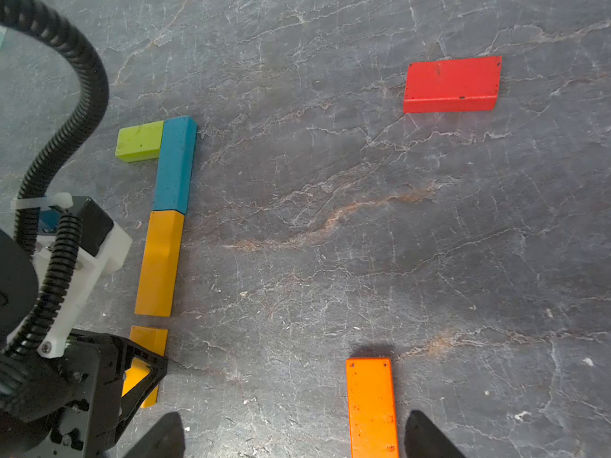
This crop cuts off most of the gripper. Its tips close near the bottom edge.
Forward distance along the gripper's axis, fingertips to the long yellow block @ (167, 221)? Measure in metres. 0.206 metres
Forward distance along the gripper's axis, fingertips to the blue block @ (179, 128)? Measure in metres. 0.257 metres
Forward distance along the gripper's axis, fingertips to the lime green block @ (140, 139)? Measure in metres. 0.269 metres
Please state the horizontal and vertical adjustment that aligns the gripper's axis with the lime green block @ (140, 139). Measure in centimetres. left: 16.2 centimetres, up: 5.4 centimetres
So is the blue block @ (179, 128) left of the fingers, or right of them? left
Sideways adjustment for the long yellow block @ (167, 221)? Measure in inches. left: 4.7 inches
